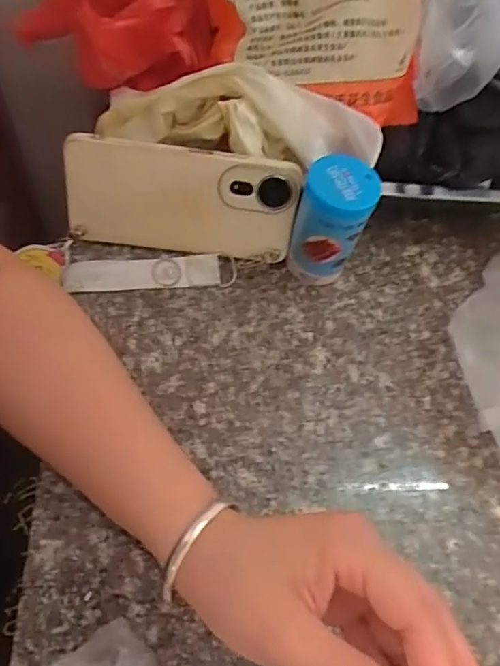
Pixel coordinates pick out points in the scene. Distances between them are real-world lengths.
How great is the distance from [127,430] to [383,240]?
0.277m

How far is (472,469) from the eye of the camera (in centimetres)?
34.4

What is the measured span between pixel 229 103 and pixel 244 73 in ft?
0.072

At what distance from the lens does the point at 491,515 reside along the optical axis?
1.080ft

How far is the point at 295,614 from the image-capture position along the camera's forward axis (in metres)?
0.197

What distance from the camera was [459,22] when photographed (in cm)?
30.3

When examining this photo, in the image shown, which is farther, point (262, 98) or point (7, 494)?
point (7, 494)

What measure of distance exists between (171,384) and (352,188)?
0.177m

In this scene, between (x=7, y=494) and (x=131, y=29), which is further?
(x=7, y=494)

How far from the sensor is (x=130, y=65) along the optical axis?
15.00 inches

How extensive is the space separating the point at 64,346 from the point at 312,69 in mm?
253

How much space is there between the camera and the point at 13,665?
0.854ft

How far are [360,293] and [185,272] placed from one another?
137 mm

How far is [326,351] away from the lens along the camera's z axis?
0.373m

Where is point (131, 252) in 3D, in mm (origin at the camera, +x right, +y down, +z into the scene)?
(-92, -62, 393)

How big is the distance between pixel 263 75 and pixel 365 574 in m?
0.307

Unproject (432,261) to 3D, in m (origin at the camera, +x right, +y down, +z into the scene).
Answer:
(0.152, -0.059, 0.427)

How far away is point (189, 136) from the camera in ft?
1.202

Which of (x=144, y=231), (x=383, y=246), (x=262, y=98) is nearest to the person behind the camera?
(x=262, y=98)

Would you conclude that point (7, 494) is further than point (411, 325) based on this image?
Yes

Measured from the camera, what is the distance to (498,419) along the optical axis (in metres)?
0.346

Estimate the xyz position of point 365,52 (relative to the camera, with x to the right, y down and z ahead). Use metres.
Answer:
(0.081, -0.196, 0.356)

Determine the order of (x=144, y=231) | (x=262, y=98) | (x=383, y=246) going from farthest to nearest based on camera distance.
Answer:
1. (x=383, y=246)
2. (x=144, y=231)
3. (x=262, y=98)
